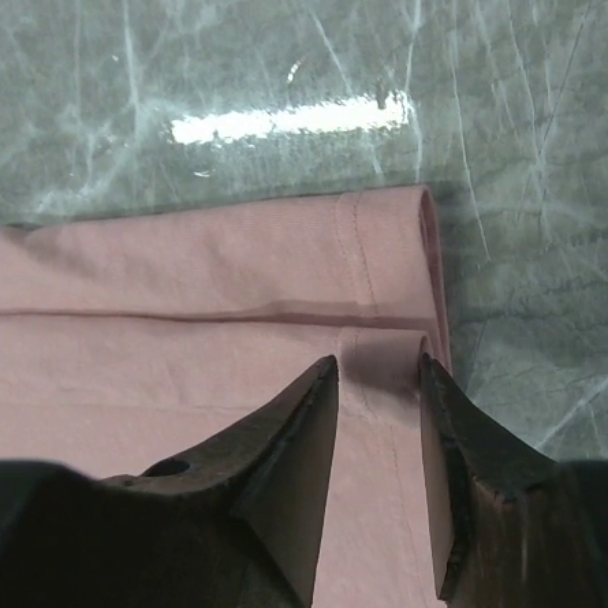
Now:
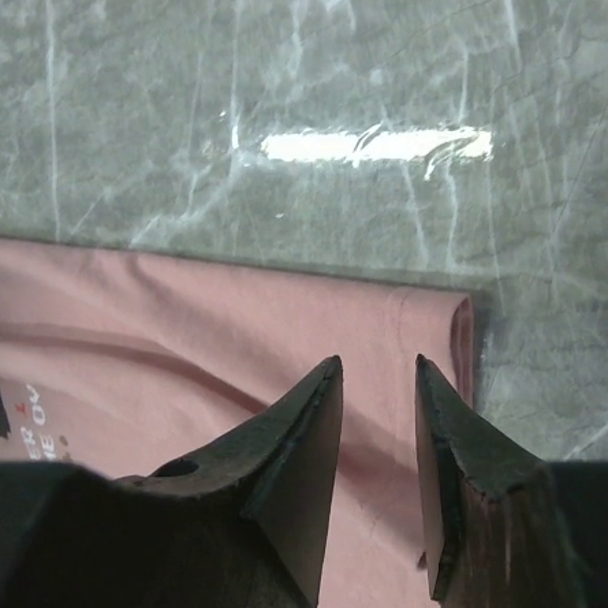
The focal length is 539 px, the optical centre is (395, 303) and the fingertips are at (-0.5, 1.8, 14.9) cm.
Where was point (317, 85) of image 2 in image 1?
[233, 4]
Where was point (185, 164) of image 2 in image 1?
[76, 124]
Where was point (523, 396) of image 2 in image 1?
[517, 351]
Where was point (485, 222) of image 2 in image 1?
[457, 151]
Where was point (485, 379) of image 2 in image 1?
[471, 336]
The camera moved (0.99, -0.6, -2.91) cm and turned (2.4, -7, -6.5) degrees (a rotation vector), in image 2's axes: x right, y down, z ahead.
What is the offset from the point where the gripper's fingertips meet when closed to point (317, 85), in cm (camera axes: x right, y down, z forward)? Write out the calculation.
Match in image 1: (233, 4)
Lens distortion: small
With the camera's turn undone = (233, 4) rotated by (-2.4, 7, 6.5) degrees = (337, 28)
Disparity in y = 28 − 85 = -57 px
Pixels from centre = 28 − 303 = -275 px
Depth = (focal length × move down − pixels from centre × move ahead) / disparity = (539 × (-0.6) − (-275) × (-2.91)) / (-57) = (-323.4 − 800.25) / (-57) = -1123.65 / (-57) = 19.7 cm
Right of the camera = (x − centre x) × depth / focal length = (317 − 395) × 19.7 / 539 = -2.9 cm
Down from the camera = (y − centre y) × depth / focal length = (85 − 303) × 19.7 / 539 = -8.0 cm
From the fingertips = (right, down, depth) − fingertips = (-2.9, -8.0, 19.7) − (-0.5, 1.8, 14.9) = (-2.4, -9.8, 4.8) cm
If I closed now, would that point be between the fingertips? no
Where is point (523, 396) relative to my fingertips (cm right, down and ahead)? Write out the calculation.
Match in image 1: (517, 351)
Lens distortion: small
With the camera's turn undone = (517, 351) rotated by (-2.4, 7, 6.5) degrees = (581, 394)
Disparity in x = 581 − 523 = 58 px
Pixels from centre = 581 − 395 = 186 px
Depth = (focal length × move right − pixels from centre × move ahead) / disparity = (539 × 0.99 − 186 × (-2.91)) / 58 = (533.61 − (-541.26)) / 58 = 1074.87 / 58 = 18.5 cm
Right of the camera = (x − centre x) × depth / focal length = (523 − 395) × 18.5 / 539 = 4.4 cm
Down from the camera = (y − centre y) × depth / focal length = (396 − 303) × 18.5 / 539 = 3.2 cm
From the fingertips = (right, down, depth) − fingertips = (4.4, 3.2, 18.5) − (-0.5, 1.8, 14.9) = (4.9, 1.4, 3.6) cm
If I closed now, would that point be between the fingertips? no
